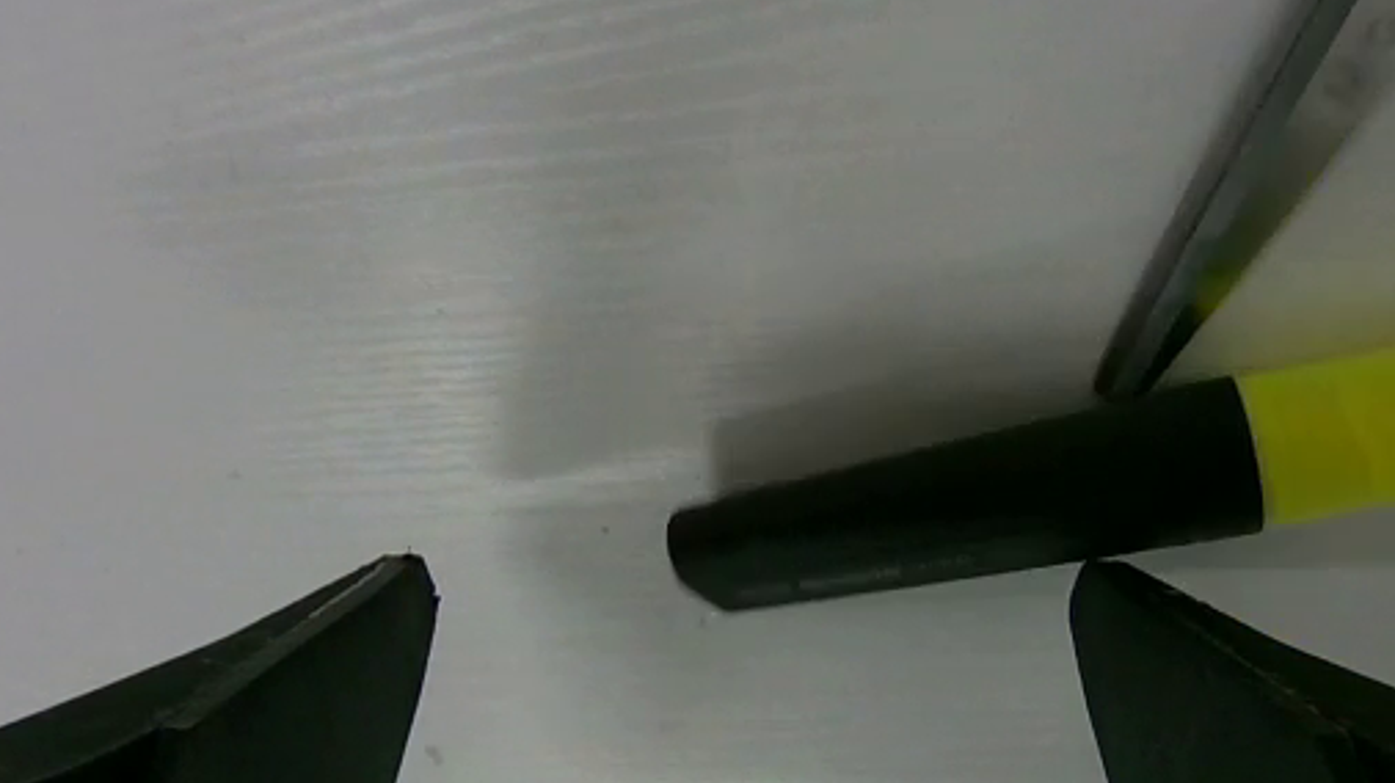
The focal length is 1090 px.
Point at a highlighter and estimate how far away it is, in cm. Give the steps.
Position in the image: (1230, 456)
Endpoints: (1111, 405), (1140, 549)
Span in the image = sqrt((1140 - 1111)^2 + (549 - 405)^2) = 147 px
Real span ≈ 1.8 cm
Distance from the camera = focal length * real span / span in the image = 1090 * 1.8 / 147 = 13.3 cm
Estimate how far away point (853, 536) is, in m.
0.141
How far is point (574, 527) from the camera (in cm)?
16.7
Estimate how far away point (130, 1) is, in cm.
13.8
